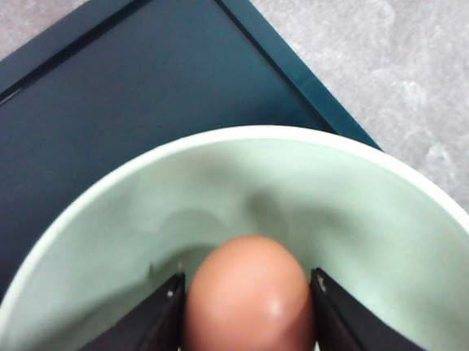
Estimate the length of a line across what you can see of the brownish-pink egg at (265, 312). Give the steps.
Physical size ~ 3.7 cm
Endpoints: (184, 312), (313, 312)
Size in pixels = 313 - 184 = 129 px
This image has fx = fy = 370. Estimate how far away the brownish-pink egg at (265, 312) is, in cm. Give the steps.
Distance from the camera = focal length * physical size / size in pixels = 370 * 3.7 / 129 = 10.6 cm
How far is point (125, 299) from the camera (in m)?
0.12
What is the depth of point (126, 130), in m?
0.15
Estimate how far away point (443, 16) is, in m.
0.17
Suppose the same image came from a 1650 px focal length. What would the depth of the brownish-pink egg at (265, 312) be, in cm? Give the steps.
Distance from the camera = focal length * physical size / size in pixels = 1650 * 3.7 / 129 = 47.3 cm
